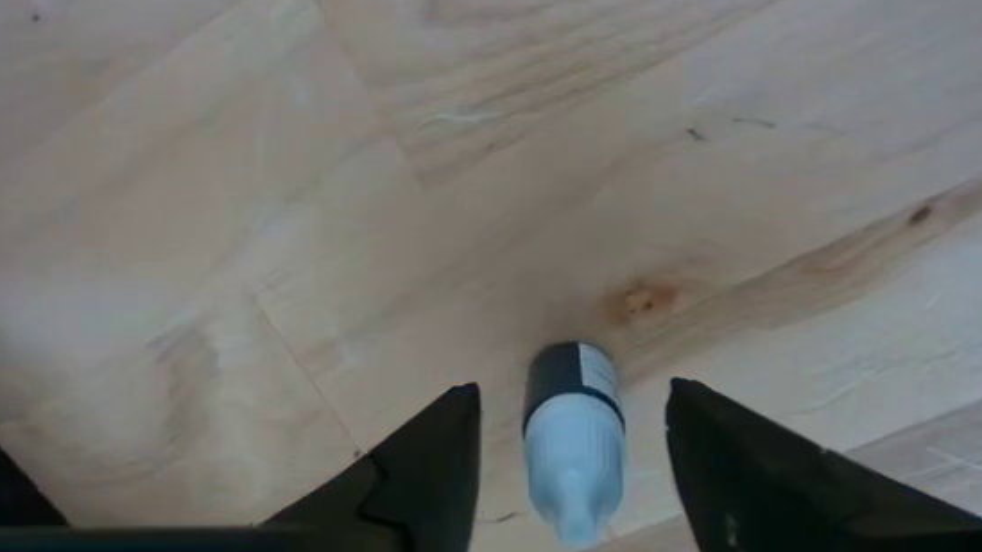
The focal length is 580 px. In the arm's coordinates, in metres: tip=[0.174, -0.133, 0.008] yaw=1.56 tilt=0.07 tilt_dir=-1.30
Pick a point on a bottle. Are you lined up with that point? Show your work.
Bottle: pixel (572, 413)
Spot straight below the gripper: (569, 395)
Offset right in the picture ≈ 0.000 m
Offset up in the picture ≈ 0.003 m
Picture right, in the arm's axes = (cos(yaw), sin(yaw)) = (cos(1.56), sin(1.56)) = (0.011, 1.000)
Picture up, in the arm's axes = (-sin(yaw), cos(yaw)) = (-1.000, 0.011)
Move = offset right × picture right + offset up × picture up = 0.000 × (0.011, 1.000) + 0.003 × (-1.000, 0.011) = (-0.003, 0.000) m
Target = tip + move = (0.174, -0.133) + (-0.003, 0.000) = (0.171, -0.133) m
Distance to move = √((-0.003)² + 0.000²) = 0.003 m
Lined up (within 0.02 m)? 0.003 < 0.02, so yes
